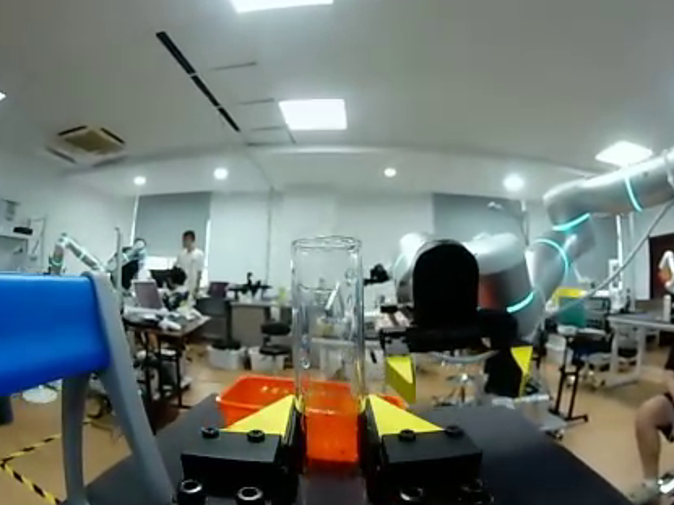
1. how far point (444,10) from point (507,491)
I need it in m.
2.273 m
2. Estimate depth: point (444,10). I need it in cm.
165.6 cm
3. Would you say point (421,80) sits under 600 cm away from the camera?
yes
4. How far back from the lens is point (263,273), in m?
5.396 m
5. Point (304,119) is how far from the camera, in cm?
318.1 cm
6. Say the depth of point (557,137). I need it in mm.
3079 mm
